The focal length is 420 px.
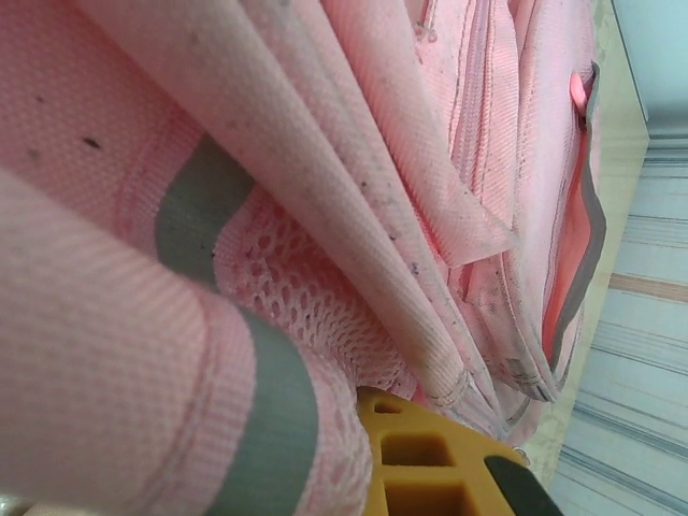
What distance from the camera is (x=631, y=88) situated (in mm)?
569

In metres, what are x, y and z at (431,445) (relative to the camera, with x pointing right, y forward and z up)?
(0.015, 0.070, -0.032)

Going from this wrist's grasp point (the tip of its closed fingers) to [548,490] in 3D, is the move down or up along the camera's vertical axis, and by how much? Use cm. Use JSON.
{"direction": "down", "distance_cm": 33.7}

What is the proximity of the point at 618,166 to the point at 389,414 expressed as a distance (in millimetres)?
653

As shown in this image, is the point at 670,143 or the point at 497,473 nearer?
the point at 497,473

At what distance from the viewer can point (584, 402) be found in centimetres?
67.9

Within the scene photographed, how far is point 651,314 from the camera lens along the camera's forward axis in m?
0.66

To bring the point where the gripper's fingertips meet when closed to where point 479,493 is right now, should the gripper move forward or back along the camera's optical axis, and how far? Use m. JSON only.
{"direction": "back", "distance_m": 0.039}

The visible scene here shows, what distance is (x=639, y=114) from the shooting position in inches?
24.26

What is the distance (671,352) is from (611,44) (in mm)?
457

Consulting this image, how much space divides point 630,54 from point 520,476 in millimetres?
777

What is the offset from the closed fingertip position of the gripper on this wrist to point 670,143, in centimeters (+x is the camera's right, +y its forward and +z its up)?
(55.9, 60.8, 22.4)

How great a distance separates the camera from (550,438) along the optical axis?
0.58 m

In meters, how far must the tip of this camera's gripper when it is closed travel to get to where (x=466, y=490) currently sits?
0.04

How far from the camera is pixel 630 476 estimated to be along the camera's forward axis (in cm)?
61.5

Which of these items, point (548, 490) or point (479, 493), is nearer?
point (479, 493)

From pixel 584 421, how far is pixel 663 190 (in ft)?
1.33

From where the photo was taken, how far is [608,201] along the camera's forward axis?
0.58 meters

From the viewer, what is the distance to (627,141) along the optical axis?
593mm

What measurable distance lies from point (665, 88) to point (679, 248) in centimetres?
26.1

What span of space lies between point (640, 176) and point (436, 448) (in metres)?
0.78

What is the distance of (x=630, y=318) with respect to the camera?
67.4cm

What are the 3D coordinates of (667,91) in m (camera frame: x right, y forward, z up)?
(0.535, 0.677, 0.267)

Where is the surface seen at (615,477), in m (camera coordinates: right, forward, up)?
(0.417, 0.626, -0.336)

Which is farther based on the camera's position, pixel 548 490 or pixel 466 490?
pixel 548 490
